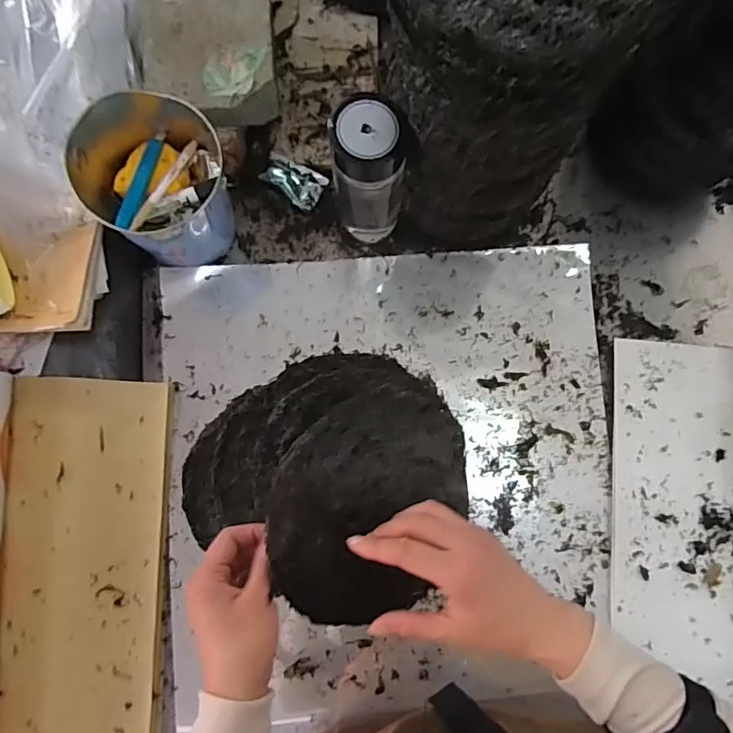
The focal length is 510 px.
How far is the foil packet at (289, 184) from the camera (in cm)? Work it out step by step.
Endpoints: (266, 167), (321, 200)
Real size ≈ 8.2 cm
Apparent size = sqrt((321 - 266)^2 + (200 - 167)^2) = 64 px
Depth = focal length * real size / apparent size = 510 * 8.2 / 64 = 65.3 cm
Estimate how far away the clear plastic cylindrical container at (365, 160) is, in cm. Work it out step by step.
Endpoints: (370, 94), (370, 245)
Real size ≈ 16.9 cm
Apparent size = 245 - 94 = 151 px
Depth = focal length * real size / apparent size = 510 * 16.9 / 151 = 57.1 cm
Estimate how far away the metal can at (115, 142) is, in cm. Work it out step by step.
Endpoints: (156, 93), (157, 263)
Real size ≈ 19.4 cm
Apparent size = sqrt((157 - 156)^2 + (263 - 93)^2) = 170 px
Depth = focal length * real size / apparent size = 510 * 19.4 / 170 = 58.2 cm
